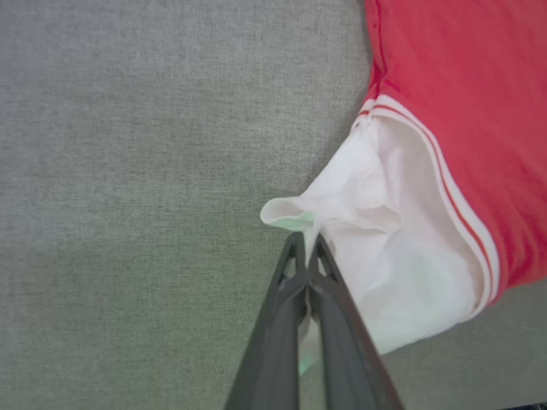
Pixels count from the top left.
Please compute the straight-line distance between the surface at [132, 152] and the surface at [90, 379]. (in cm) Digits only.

11.7

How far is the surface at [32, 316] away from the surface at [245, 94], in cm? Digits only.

15.5

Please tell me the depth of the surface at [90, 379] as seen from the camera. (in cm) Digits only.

15.0

